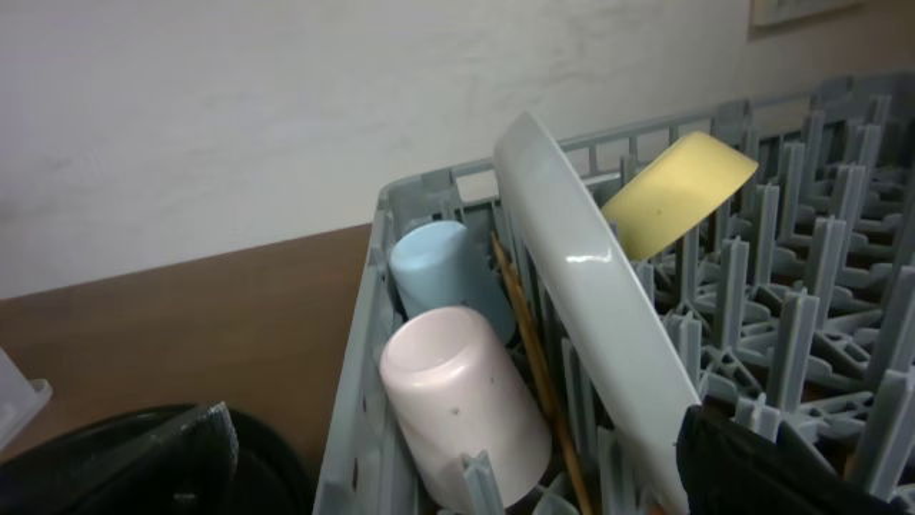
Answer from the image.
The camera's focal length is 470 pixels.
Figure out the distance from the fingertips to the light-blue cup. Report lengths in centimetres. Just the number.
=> 20.4
